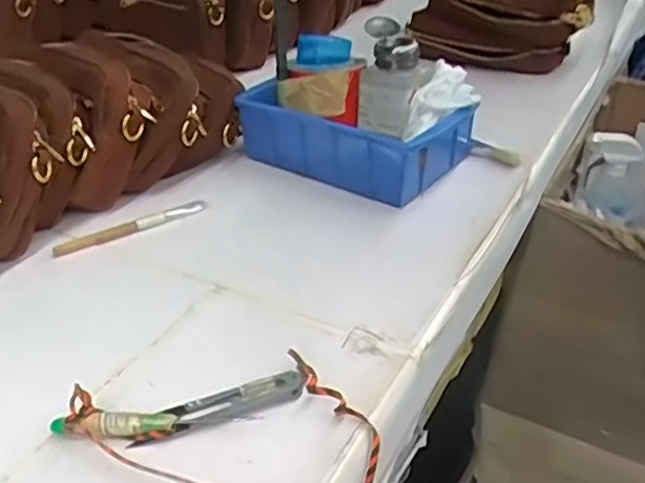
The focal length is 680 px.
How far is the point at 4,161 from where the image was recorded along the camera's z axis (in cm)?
49.8

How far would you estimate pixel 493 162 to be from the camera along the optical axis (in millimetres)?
638

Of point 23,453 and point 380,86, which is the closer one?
point 23,453

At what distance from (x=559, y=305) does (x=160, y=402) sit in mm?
498

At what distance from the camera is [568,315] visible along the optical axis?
754 mm

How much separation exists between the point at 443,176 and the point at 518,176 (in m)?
0.066

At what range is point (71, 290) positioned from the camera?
515 mm

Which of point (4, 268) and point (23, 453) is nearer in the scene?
point (23, 453)

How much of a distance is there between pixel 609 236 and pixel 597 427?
0.882 ft

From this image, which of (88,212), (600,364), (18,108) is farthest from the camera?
(600,364)

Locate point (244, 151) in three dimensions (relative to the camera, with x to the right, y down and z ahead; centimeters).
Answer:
(-7.9, -9.1, 69.2)

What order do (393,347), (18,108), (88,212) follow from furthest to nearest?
(88,212), (18,108), (393,347)

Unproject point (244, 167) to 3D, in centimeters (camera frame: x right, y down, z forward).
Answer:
(-7.7, -7.3, 67.2)

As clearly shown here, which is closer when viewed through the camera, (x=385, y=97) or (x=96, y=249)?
(x=96, y=249)

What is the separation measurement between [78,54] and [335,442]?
1.383 ft

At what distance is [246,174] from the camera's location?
0.662 m

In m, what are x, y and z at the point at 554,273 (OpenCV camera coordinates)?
(0.249, 0.034, 0.734)

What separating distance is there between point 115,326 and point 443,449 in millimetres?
564

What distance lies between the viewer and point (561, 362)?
2.607ft

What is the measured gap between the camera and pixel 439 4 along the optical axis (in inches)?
36.33

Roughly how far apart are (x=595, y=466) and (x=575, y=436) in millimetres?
45

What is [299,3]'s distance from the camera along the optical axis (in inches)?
37.04

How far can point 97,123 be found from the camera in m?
0.568
